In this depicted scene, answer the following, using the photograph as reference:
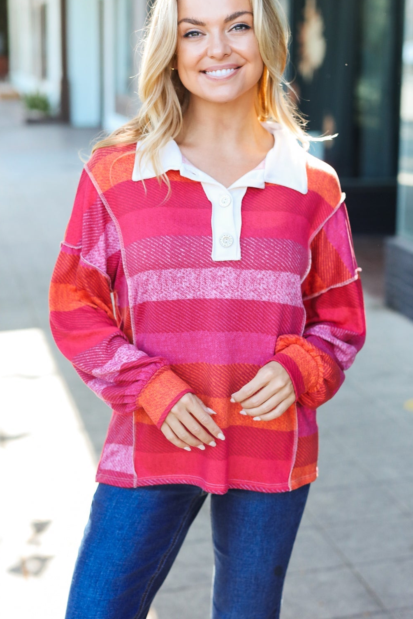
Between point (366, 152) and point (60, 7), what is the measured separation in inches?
582

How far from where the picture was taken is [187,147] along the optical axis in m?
2.09

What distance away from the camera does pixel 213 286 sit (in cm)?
195

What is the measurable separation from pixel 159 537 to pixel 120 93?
60.0ft

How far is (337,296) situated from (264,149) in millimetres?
395

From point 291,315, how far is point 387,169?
813 centimetres

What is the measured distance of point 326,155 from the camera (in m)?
10.1

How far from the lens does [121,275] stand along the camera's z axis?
2.06 metres

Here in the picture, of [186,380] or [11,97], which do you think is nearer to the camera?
[186,380]

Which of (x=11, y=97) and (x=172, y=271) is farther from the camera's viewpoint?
(x=11, y=97)

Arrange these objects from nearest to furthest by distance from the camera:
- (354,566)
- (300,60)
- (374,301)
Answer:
(354,566), (374,301), (300,60)

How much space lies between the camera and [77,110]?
22223 mm

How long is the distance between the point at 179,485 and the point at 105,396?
0.85 feet

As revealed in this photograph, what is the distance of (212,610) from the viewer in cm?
216

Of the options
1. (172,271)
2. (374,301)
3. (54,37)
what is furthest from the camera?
(54,37)

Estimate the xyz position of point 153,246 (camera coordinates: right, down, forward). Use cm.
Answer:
(-12, -14, 195)

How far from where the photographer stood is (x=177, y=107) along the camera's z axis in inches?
82.6

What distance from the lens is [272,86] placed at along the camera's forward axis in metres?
2.21

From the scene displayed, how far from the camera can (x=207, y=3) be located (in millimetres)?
1986

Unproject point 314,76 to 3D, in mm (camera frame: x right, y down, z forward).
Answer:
(1189, -2577, 9871)

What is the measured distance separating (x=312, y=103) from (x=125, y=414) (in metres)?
8.38

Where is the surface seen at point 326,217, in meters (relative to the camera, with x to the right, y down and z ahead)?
(0.28, -0.22, 2.08)
